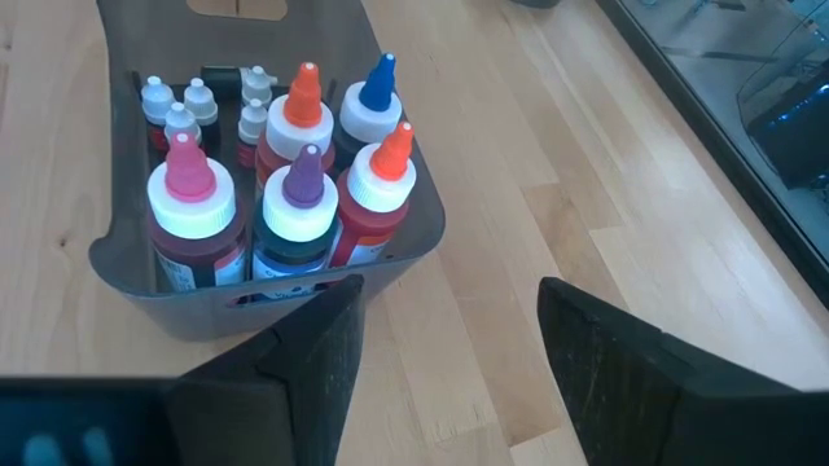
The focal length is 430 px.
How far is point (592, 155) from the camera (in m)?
0.407
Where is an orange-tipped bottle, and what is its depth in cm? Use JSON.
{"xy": [376, 183], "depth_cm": 15.8}
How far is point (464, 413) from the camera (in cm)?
23.8
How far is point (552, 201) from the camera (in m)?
0.354
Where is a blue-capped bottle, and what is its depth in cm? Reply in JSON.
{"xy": [372, 108], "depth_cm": 18.5}
